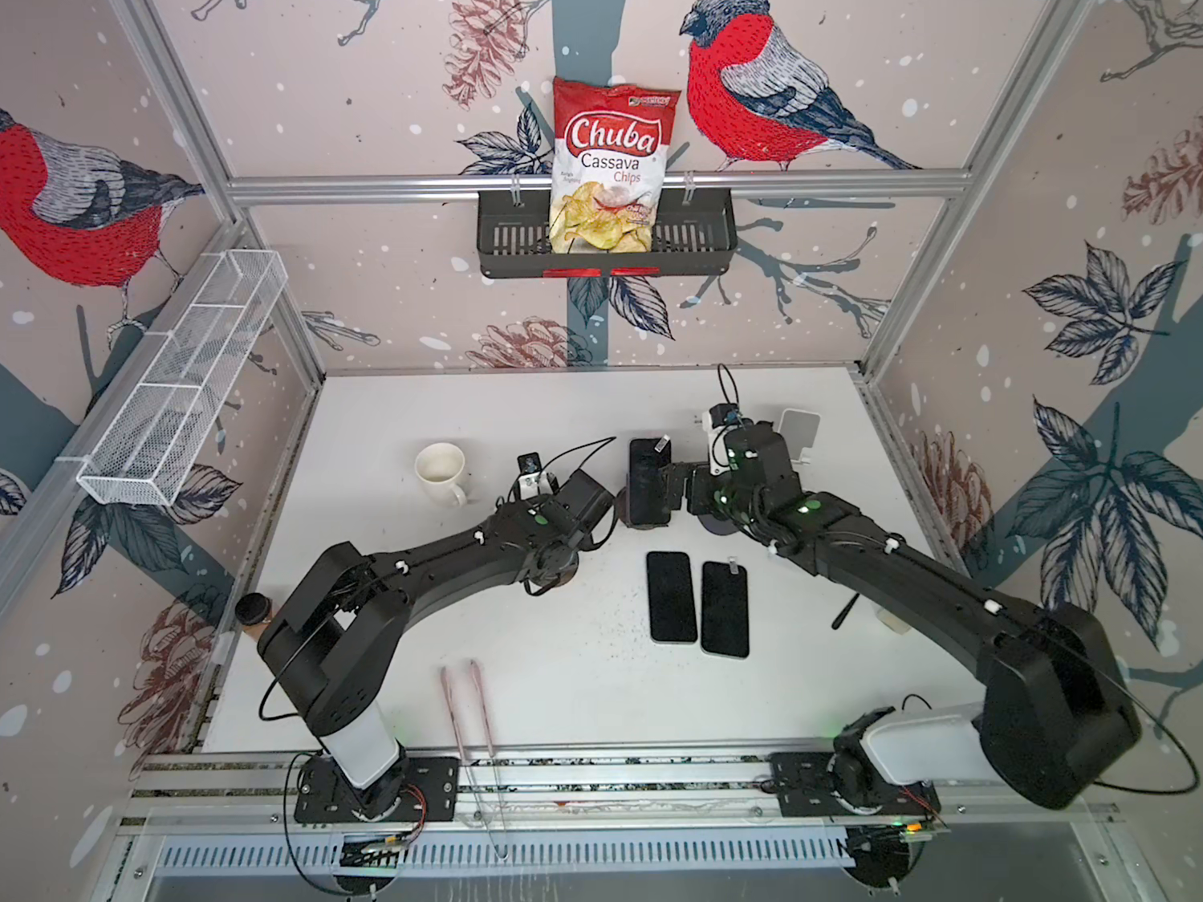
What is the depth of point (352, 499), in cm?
103.5
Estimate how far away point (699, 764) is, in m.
0.78
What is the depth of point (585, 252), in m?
0.89
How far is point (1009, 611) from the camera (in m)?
0.46
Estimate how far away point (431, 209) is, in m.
1.01
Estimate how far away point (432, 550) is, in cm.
54.9
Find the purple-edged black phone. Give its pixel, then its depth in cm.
(644, 452), 94.4 cm
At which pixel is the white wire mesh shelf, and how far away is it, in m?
(227, 295), 0.916 m
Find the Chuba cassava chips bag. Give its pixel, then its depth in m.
(606, 196), 0.875 m
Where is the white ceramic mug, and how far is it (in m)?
(438, 465), 1.004 m
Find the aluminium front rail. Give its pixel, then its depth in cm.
(164, 790), 76.2 cm
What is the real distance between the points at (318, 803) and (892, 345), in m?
1.27
